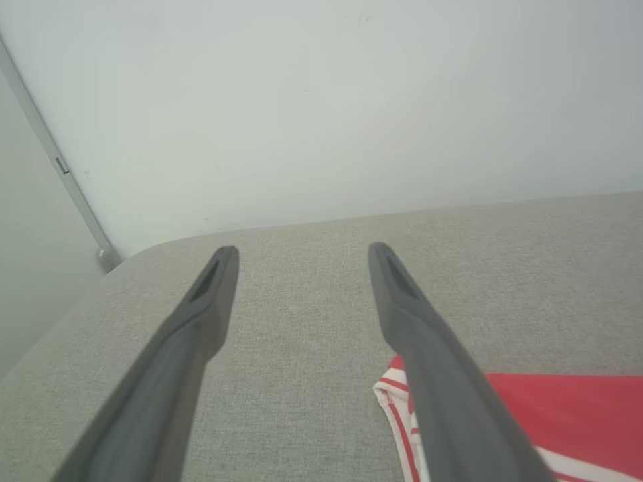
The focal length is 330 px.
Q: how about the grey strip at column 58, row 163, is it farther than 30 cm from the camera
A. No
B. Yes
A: B.
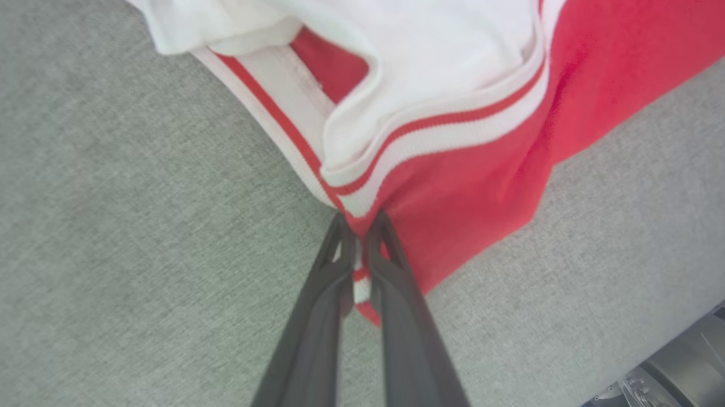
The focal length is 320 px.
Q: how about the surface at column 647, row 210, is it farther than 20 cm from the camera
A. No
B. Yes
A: A.
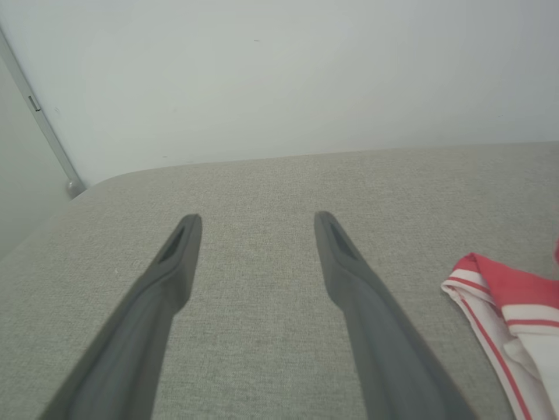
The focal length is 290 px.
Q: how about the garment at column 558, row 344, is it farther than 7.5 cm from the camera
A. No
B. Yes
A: B.
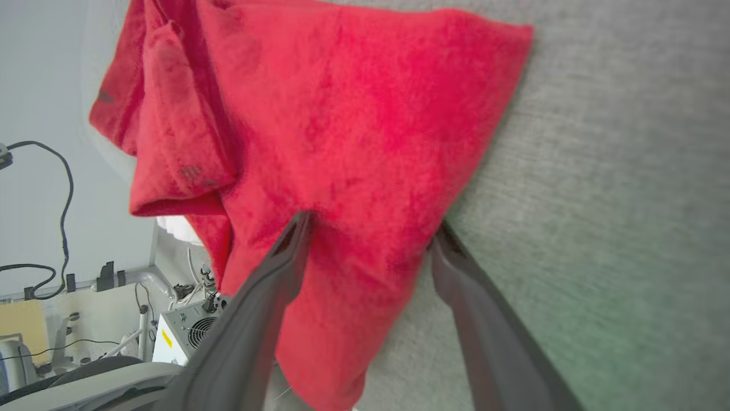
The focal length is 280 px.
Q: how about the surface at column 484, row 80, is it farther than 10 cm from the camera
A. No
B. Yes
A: A.
